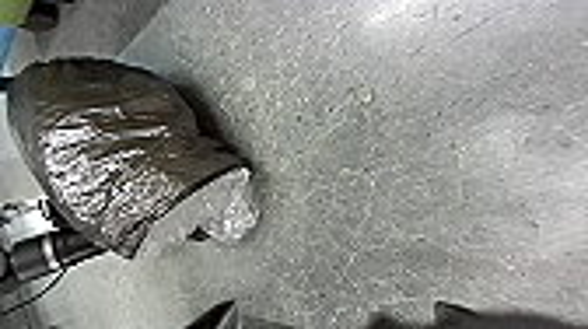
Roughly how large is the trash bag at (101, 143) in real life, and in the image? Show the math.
Actual size ≈ 18.6 cm
Edges: (46, 190), (169, 86)
Apparent size = √((169 - 46)² + (190 - 86)²) = 161 px
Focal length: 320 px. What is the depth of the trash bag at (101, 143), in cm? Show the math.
Distance from the camera = focal length × actual size / apparent size = 320 × 18.6 / 161 = 37.0 cm
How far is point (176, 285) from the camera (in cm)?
67.1
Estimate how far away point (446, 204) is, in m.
0.29
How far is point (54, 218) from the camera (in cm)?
46.7
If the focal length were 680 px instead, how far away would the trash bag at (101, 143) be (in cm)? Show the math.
Distance from the camera = focal length × actual size / apparent size = 680 × 18.6 / 161 = 78.6 cm
